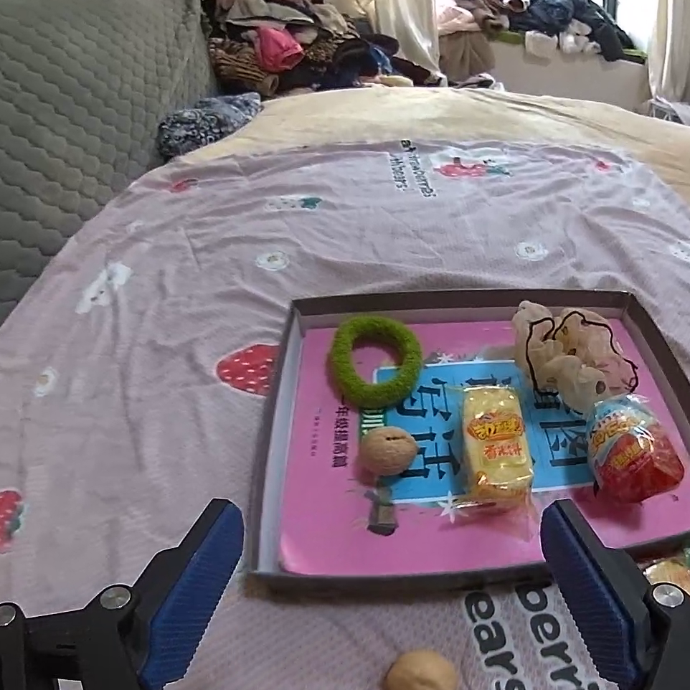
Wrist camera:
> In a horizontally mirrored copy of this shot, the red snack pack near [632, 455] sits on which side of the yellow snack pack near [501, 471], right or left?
Left
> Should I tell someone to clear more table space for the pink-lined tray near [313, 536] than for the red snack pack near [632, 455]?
Yes
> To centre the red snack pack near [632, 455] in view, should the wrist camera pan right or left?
Right
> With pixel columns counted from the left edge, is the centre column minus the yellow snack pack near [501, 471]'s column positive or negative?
Negative
